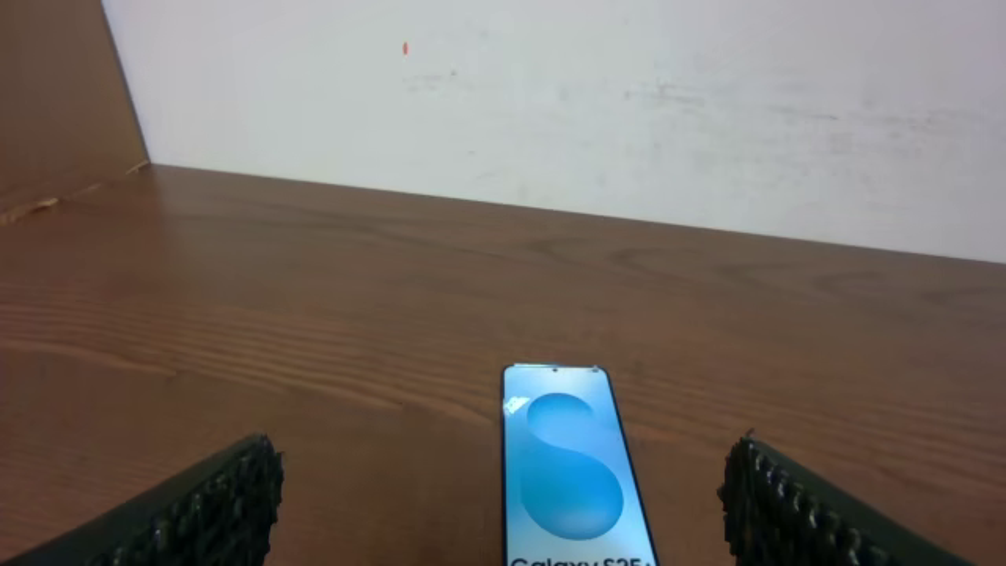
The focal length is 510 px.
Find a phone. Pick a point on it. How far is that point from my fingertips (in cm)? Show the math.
Where the fingertips would meet: at (501, 464), depth ≈ 9.5 cm
Phone: at (574, 516), depth ≈ 26.6 cm
Ahead = object depth − fingertip depth = 26.6 − 9.5 = 17.1 cm
Right of the fingertips ≈ 3.6 cm
Down from the fingertips ≈ 8.8 cm
Distance = √(ahead² + right² + down²) = √(17.1² + 3.6² + 8.8²) = 19.6 cm
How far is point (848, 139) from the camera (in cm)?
53.9
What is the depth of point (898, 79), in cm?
50.6
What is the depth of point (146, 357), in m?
0.357
